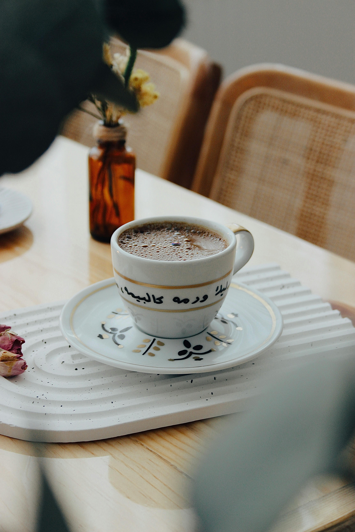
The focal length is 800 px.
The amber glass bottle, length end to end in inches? About 3.6 inches
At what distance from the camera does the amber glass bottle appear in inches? About 25.5 inches
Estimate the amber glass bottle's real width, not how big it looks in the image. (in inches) About 1.4 inches
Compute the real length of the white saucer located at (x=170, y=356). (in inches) About 5.1 inches
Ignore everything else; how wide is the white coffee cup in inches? About 3.2 inches
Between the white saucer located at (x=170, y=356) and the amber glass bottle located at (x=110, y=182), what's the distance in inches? About 9.3 inches
